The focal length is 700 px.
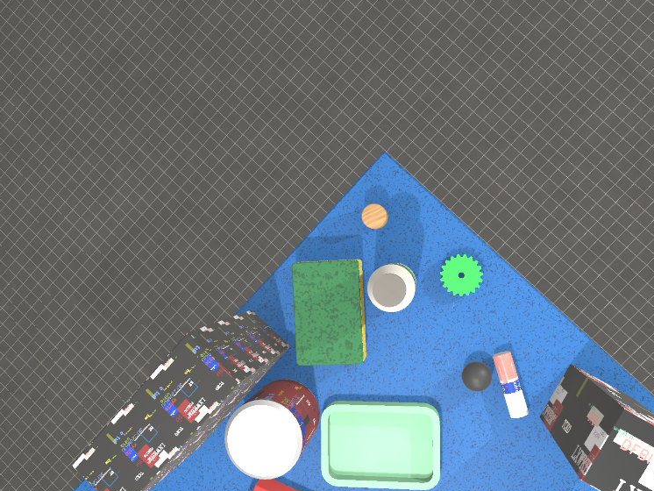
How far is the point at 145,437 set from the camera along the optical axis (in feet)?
1.838

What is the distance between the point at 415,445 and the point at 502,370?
0.121 metres

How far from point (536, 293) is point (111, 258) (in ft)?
3.991

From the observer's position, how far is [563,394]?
0.675 m

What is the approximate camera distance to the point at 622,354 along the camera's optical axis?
151.6 centimetres

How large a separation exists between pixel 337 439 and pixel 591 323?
3.175ft

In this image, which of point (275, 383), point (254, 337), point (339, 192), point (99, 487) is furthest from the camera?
point (339, 192)

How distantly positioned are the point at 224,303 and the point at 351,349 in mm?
979

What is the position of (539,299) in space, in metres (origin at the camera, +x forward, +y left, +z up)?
(0.714, -0.217, -0.055)

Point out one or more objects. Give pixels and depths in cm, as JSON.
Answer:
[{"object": "sponge", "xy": [329, 312], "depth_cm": 70.5}, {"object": "ball", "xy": [476, 376], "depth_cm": 69.3}, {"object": "bottle", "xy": [392, 287], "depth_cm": 62.7}, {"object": "gear", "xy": [467, 279], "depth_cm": 71.1}]

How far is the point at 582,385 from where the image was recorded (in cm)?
63.4

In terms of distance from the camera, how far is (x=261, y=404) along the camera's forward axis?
64.3 centimetres

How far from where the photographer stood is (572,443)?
0.577 meters

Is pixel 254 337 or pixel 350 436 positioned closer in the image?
pixel 254 337

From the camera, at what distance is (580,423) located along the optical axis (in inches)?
23.00

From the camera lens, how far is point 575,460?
550mm

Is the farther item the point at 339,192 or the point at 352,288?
the point at 339,192

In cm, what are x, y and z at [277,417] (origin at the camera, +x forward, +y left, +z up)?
(64.0, 4.6, -15.8)
